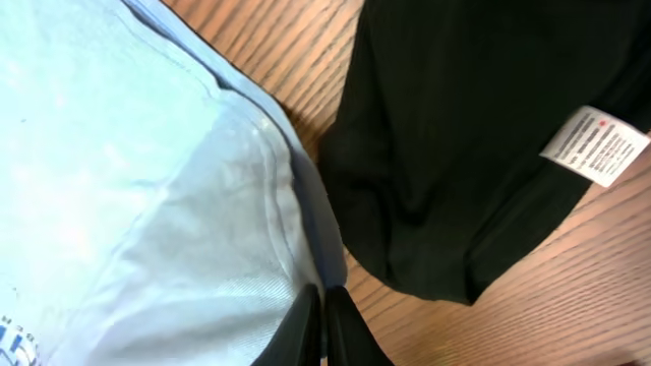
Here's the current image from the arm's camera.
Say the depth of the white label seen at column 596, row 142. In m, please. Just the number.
0.142
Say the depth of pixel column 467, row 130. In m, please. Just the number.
0.141
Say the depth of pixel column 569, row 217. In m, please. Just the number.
0.175
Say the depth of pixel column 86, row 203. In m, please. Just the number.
0.245
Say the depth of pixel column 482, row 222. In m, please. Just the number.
0.159
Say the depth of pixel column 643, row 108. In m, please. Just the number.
0.138
